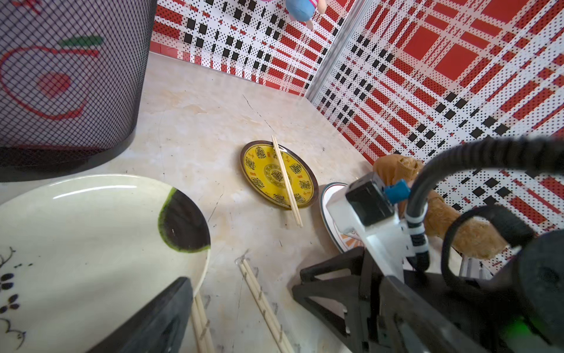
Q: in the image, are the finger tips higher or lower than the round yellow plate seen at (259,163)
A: Lower.
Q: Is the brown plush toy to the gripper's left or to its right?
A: Right.
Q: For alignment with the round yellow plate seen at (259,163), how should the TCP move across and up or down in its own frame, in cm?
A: Left: 4.5 cm / down: 5.4 cm.
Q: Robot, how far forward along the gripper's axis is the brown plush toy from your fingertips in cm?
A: 20.0 cm.
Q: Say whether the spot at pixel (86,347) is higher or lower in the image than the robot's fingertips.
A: Lower.
